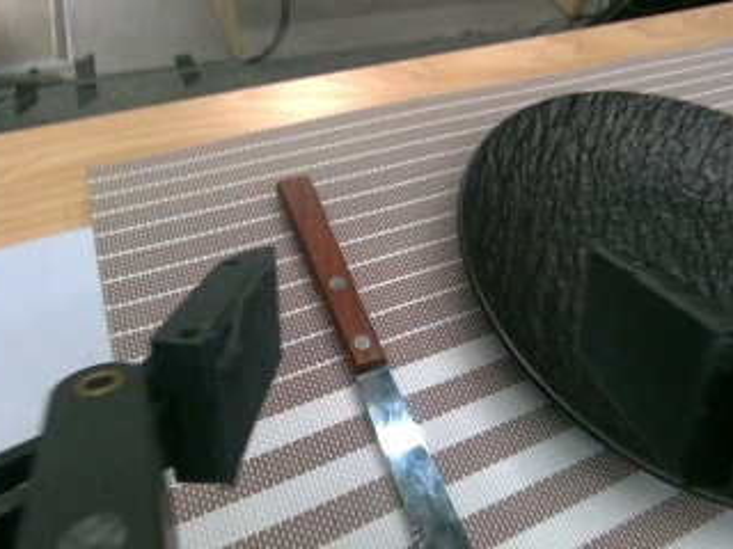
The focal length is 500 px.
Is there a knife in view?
yes
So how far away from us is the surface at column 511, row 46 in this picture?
14.0in
